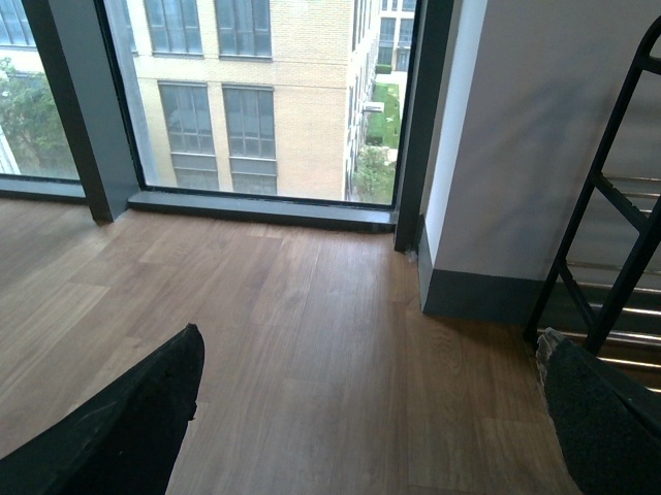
How far from the camera would you say the spot at pixel 291,348 is, in centimeters? Reply in plain English.
=> That's 77.4 cm.
Compared with the spot at pixel 502,399, is the spot at pixel 131,180 closer to the camera?
=> No.
How far back from the lens is the spot at pixel 212,422, in centimeters? Reply in plain English.
=> The depth is 64.4 cm.
Need to know if the spot at pixel 63,75 is further from the camera than the spot at pixel 472,61.
=> Yes.
Does the spot at pixel 366,443 sit beyond the 30 cm mark from the camera?
=> Yes.
How long would a straight line from the spot at pixel 131,180 to the spot at pixel 63,75 be, in centimeters? Reply in plain English.
=> Just about 33.5 cm.
From the spot at pixel 502,399, how far is the spot at pixel 472,61, in centimeters? Reply in plain English.
=> Somewhere around 54.0 cm.
